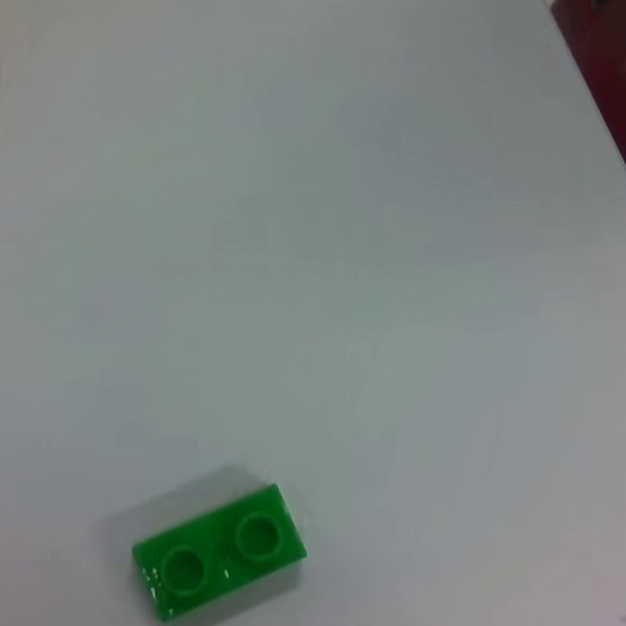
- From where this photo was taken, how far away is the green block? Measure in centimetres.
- ~18.5 cm
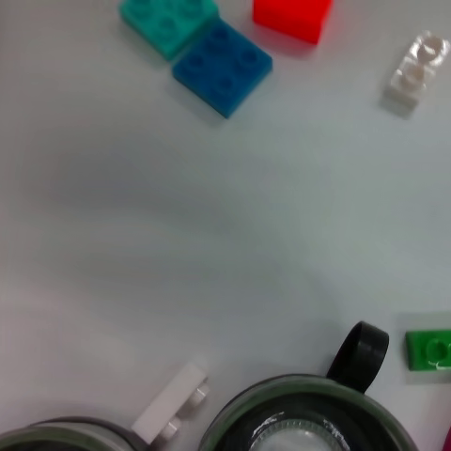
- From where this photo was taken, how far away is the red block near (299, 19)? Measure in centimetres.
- ~24.9 cm
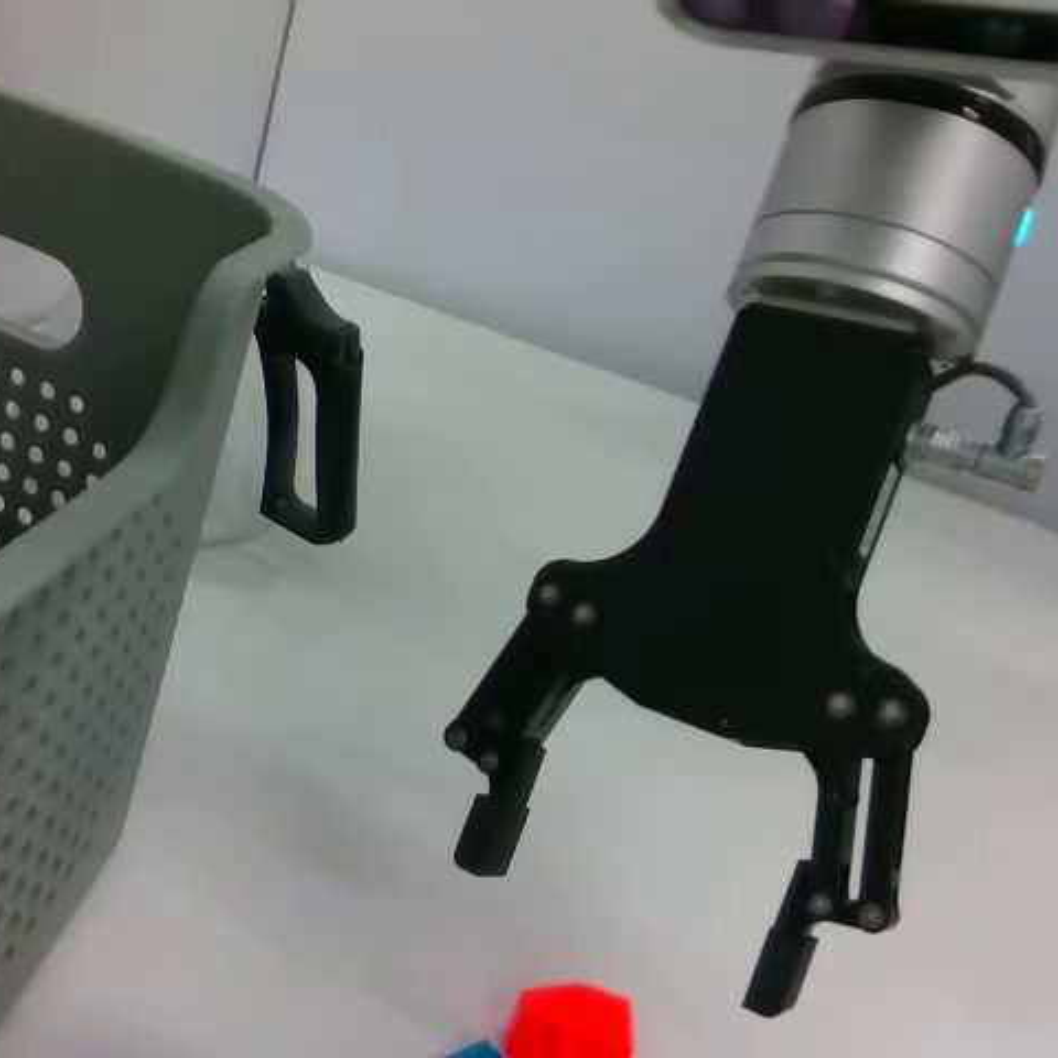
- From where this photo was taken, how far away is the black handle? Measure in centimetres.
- ~52.2 cm
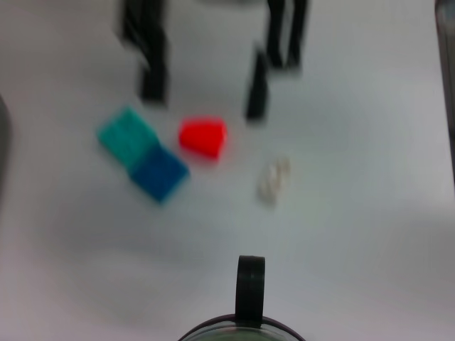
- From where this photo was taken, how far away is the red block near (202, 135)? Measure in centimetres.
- ~32.2 cm
